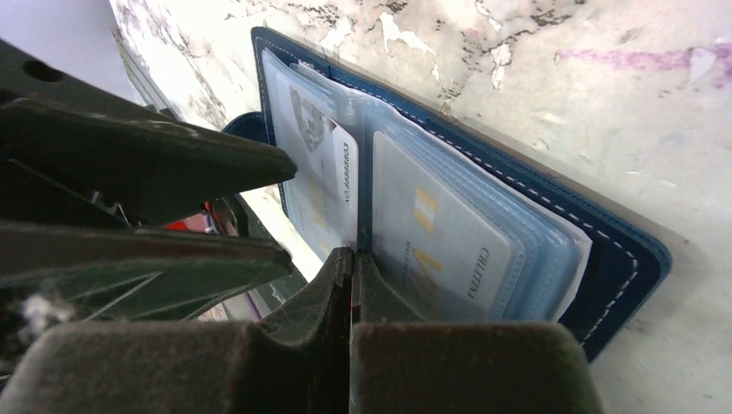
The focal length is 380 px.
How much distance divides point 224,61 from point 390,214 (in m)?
0.151

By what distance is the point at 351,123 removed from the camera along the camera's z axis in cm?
11.7

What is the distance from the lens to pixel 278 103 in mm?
147

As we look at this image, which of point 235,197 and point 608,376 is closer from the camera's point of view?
point 608,376

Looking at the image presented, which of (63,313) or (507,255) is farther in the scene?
(63,313)

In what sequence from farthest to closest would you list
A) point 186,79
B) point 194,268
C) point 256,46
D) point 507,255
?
point 186,79
point 256,46
point 194,268
point 507,255

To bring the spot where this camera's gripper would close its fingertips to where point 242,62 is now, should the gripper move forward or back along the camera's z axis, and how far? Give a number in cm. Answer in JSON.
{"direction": "forward", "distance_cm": 4.0}

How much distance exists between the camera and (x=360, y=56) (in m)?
0.113

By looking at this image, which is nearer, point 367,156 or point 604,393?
point 604,393

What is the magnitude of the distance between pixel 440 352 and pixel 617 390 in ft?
0.267

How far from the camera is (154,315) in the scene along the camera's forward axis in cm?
12.4

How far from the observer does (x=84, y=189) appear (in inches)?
5.31

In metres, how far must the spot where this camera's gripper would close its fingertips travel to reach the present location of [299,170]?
0.042

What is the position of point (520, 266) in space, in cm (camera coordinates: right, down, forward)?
(3.4, 1.3, 8.2)

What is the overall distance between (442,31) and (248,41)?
11.9 cm

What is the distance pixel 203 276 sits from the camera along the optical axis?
0.357 feet

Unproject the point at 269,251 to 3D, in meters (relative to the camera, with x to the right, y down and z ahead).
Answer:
(-0.029, 0.013, 0.112)

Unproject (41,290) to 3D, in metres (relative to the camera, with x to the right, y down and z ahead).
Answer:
(-0.088, 0.022, 0.100)

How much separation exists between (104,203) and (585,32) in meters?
0.163

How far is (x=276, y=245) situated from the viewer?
115 millimetres

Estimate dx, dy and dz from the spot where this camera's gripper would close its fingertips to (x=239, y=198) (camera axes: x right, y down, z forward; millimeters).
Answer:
(-100, -27, 158)

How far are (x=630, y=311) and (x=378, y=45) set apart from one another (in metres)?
0.088

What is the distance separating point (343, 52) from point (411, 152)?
0.144 ft

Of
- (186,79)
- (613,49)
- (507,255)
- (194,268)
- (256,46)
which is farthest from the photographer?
(186,79)

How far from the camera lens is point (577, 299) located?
78mm

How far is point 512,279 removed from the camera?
0.085 metres

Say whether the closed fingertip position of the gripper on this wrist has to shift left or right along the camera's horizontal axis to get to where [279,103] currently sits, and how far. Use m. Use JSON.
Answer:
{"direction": "left", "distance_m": 0.029}
